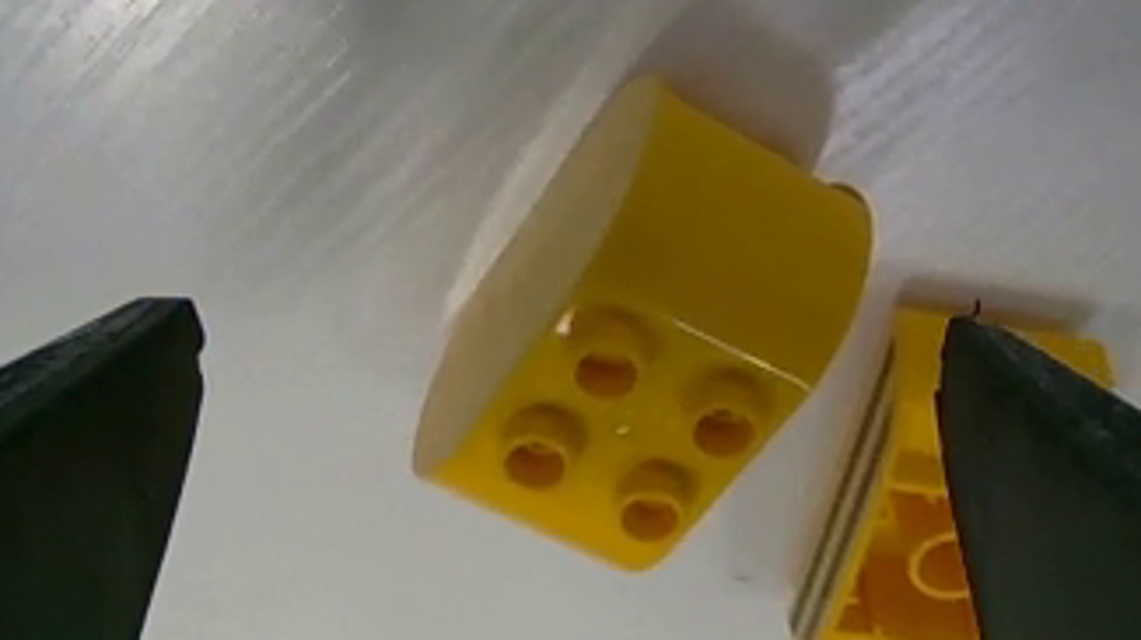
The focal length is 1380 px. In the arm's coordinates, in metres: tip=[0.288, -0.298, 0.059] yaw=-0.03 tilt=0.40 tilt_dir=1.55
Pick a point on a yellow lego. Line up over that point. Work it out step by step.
Yellow lego: at (673, 292)
Going straight down, the gripper lands at: (563, 306)
Error right in the picture ≈ 0.012 m
Error up in the picture ≈ 0.001 m
Picture right, in the arm's axes = (cos(yaw), sin(yaw)) = (cos(-0.03), sin(-0.03)) = (1.000, -0.030)
Picture up, in the arm's axes = (-sin(yaw), cos(yaw)) = (0.030, 1.000)
Move = error right × picture right + error up × picture up = 0.012 × (1.000, -0.030) + 0.001 × (0.030, 1.000) = (0.012, 0.001) m
Goal = tip + move = (0.288, -0.298) + (0.012, 0.001) = (0.300, -0.297) m
Length of the move = √(0.012² + 0.001²) = 0.012 m
Lined up before the move (within 0.02 m)? 0.012 < 0.02, so yes
